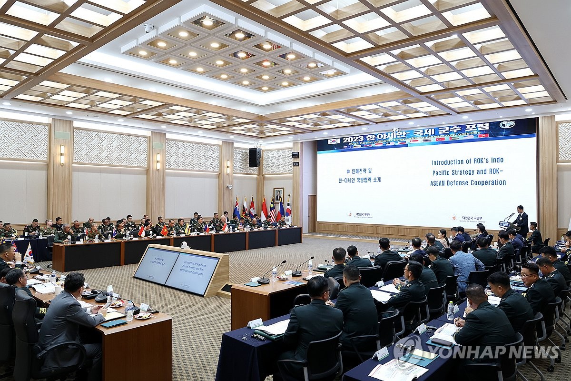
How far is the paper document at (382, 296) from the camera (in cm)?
444.9
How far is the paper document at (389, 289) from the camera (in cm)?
479.7
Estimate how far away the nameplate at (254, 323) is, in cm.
336.5
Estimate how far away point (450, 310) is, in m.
3.666
